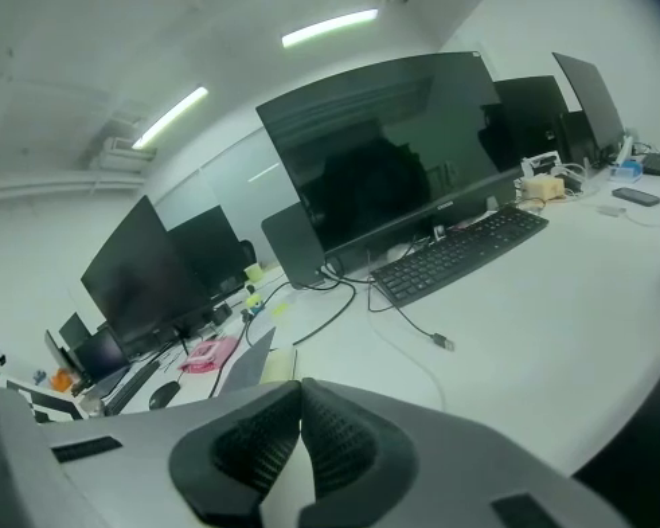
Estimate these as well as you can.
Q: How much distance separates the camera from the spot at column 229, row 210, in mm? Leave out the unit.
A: 3008
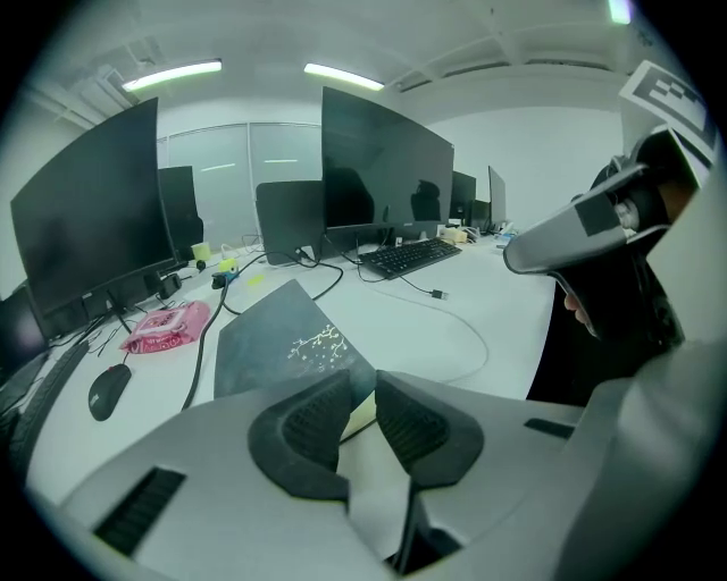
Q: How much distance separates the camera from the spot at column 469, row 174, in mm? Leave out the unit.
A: 2195
